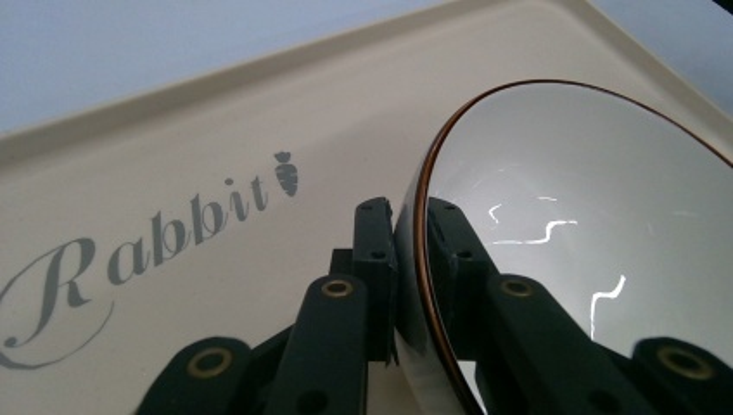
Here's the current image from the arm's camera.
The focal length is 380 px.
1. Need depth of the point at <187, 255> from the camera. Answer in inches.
4.8 in
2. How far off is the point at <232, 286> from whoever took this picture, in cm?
12.1 cm
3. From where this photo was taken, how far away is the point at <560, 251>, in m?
0.133 m
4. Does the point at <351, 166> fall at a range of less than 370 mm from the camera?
Yep
